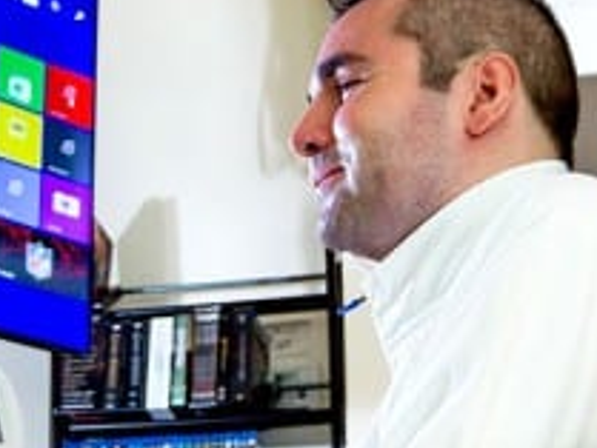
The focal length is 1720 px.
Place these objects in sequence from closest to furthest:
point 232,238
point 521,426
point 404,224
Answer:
1. point 521,426
2. point 404,224
3. point 232,238

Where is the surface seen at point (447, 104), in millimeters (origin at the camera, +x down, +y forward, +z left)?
(-121, 1746, -149)

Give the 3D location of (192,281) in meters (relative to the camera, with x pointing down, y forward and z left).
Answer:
(0.13, 3.91, 0.24)

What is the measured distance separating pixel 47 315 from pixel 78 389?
49cm

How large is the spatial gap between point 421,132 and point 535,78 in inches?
6.0

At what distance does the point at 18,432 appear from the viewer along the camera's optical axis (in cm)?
288

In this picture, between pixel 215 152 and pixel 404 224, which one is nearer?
pixel 404 224

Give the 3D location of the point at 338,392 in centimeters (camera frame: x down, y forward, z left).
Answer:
(34, 346, -8)

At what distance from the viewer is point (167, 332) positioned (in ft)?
11.7

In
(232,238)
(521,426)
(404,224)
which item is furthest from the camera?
(232,238)

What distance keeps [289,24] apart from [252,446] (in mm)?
1139

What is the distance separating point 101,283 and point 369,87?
6.63 ft

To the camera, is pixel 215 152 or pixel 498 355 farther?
pixel 215 152

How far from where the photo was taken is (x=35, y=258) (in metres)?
3.12

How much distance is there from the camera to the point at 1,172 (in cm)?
312

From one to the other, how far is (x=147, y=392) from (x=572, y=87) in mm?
1831

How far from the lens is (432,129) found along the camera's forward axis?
5.67ft

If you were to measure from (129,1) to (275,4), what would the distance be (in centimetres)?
37

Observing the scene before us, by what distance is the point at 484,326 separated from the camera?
121 cm

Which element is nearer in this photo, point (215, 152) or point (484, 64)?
point (484, 64)

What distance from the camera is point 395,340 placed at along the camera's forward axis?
1516 mm

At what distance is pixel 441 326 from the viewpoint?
127 centimetres

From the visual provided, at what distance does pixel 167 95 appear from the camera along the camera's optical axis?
13.5 feet
